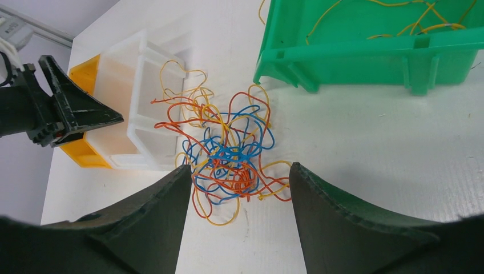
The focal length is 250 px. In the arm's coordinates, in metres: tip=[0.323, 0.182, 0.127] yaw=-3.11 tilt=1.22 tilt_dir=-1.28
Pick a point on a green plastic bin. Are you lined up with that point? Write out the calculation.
Green plastic bin: at (424, 60)
Going straight down, the gripper lands at: (310, 181)
Gap right in the picture ≈ 0.101 m
Gap up in the picture ≈ 0.062 m
Picture right, in the arm's axes = (cos(yaw), sin(yaw)) = (cos(-3.11), sin(-3.11)) = (-1.000, -0.032)
Picture up, in the arm's axes = (-sin(yaw), cos(yaw)) = (0.032, -1.000)
Move = gap right * picture right + gap up * picture up = 0.101 * (-1.000, -0.032) + 0.062 * (0.032, -1.000) = (-0.099, -0.065) m
New position = tip + move = (0.323, 0.182) + (-0.099, -0.065) = (0.224, 0.117) m
Length of the move = sqrt((-0.099)^2 + (-0.065)^2) = 0.118 m
Lined up (within 0.02 m)? 0.118 >= 0.02, so no
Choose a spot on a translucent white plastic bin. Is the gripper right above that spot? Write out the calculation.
Translucent white plastic bin: at (140, 60)
Going straight down, the gripper lands at: (310, 181)
Gap right in the picture ≈ -0.183 m
Gap up in the picture ≈ 0.160 m
Picture right, in the arm's axes = (cos(yaw), sin(yaw)) = (cos(-3.11), sin(-3.11)) = (-1.000, -0.032)
Picture up, in the arm's axes = (-sin(yaw), cos(yaw)) = (0.032, -1.000)
Move = gap right * picture right + gap up * picture up = -0.183 * (-1.000, -0.032) + 0.160 * (0.032, -1.000) = (0.188, -0.154) m
New position = tip + move = (0.323, 0.182) + (0.188, -0.154) = (0.511, 0.028) m
Length of the move = sqrt(0.188^2 + (-0.154)^2) = 0.243 m
Lined up (within 0.02 m)? 0.243 >= 0.02, so no
